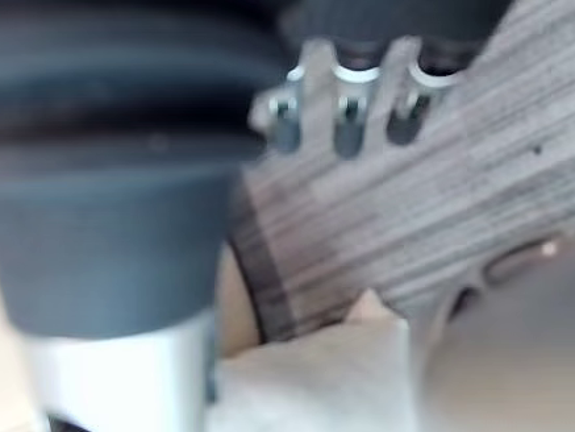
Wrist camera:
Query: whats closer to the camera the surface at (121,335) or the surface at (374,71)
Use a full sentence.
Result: Measured from the camera, the closer of the surface at (121,335) and the surface at (374,71) is the surface at (121,335).
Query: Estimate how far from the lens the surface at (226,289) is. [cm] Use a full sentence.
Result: The distance between the lens and the surface at (226,289) is 58.6 centimetres.
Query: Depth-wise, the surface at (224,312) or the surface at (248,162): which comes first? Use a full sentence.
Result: Comparing the surface at (224,312) with the surface at (248,162), the nearer to the camera is the surface at (248,162).
